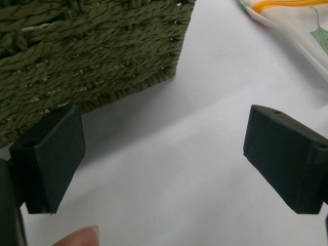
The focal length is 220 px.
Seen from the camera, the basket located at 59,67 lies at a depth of 10cm.
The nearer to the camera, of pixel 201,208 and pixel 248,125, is pixel 248,125.
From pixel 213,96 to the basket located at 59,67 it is 10cm.
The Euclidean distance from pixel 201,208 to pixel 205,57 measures 11cm.
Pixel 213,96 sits 16cm from the camera.
